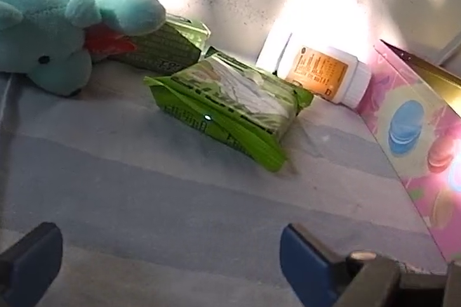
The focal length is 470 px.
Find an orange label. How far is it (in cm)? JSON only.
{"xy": [320, 73], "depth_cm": 41.6}
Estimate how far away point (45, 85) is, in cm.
25.7
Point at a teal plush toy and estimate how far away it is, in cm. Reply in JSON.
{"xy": [21, 21], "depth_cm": 22.1}
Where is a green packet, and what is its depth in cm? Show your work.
Location: (239, 104)
Edges: (169, 76), (287, 129)
Span in pixels = sqrt((287 - 169)**2 + (129 - 76)**2) = 129 px
Actual span ~ 7.7 cm
Depth = focal length * actual span / span in pixels = 470 * 7.7 / 129 = 28.1 cm
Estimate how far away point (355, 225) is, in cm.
25.5
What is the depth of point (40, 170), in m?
0.206
